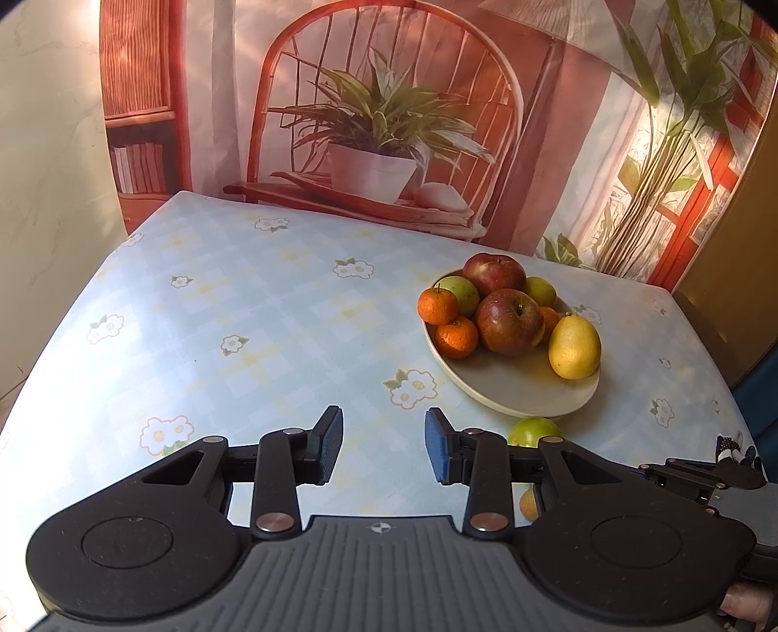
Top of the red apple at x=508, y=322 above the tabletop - 6.4 cm
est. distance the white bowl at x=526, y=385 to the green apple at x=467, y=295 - 10.3 cm
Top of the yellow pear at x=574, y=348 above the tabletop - 6.1 cm
